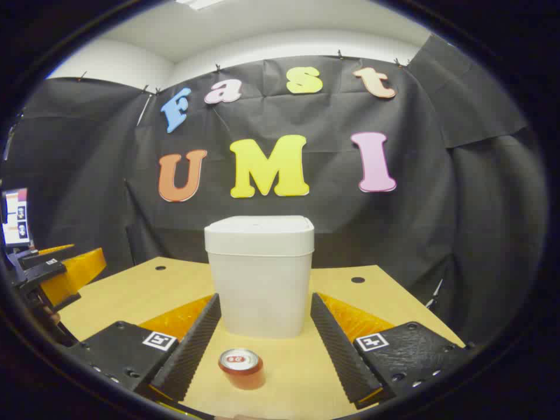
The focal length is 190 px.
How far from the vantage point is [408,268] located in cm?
69.7

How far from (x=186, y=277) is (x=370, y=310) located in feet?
2.260

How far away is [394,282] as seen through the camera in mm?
557

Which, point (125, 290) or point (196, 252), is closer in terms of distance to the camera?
point (125, 290)

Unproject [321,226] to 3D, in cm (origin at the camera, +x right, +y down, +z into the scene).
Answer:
(17.7, 7.6, 76.9)

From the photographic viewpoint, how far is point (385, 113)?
2.211 ft

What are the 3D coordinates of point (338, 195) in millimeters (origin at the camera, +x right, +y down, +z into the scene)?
(246, -69, 751)

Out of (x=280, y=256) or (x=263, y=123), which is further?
(x=263, y=123)

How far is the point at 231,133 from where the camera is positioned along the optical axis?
83.5cm

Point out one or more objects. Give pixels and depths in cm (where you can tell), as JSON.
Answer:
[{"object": "red pop can", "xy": [241, 367]}, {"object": "white desktop bin", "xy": [260, 291], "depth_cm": 31.3}, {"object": "wooden table", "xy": [139, 291], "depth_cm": 46.1}]

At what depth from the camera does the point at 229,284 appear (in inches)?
12.50

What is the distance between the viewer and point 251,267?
0.303 m

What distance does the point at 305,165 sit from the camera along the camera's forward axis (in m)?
0.782

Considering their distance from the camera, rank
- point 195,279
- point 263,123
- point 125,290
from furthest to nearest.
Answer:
point 263,123 → point 195,279 → point 125,290

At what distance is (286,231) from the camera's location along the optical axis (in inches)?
11.59

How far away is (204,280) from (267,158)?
647mm

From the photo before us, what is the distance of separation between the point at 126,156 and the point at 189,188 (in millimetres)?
574

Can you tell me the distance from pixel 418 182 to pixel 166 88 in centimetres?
171.3
